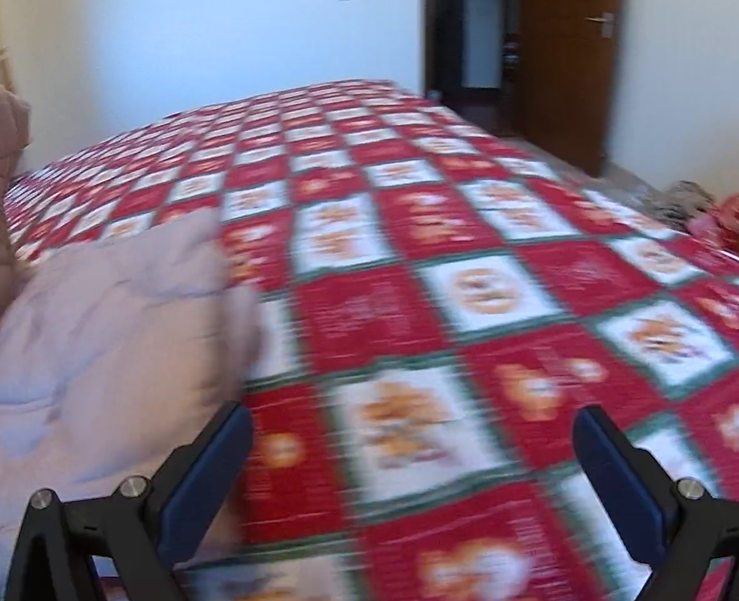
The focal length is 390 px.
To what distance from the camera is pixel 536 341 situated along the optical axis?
0.236 metres

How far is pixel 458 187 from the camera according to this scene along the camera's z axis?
43.1 centimetres

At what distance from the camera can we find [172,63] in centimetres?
167.2

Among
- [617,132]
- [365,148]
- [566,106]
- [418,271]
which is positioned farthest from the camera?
[566,106]

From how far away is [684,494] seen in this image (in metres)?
0.052

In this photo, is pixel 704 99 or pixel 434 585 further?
pixel 704 99

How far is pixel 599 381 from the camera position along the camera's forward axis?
0.200 m

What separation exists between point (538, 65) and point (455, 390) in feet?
8.775

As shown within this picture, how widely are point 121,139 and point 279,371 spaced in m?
1.308

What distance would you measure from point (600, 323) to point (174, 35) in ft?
7.822

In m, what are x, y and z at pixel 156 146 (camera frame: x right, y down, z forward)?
(-0.554, -0.386, 0.817)

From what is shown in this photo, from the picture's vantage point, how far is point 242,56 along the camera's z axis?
1.778 metres

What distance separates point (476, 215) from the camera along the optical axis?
37.3 cm

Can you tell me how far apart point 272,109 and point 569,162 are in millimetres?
1922

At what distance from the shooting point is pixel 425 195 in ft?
1.374

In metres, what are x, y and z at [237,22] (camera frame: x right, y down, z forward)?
(-0.783, -1.539, 1.643)

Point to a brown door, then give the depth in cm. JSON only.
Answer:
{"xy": [571, 12], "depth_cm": 155.9}

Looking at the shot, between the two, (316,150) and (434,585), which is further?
(316,150)
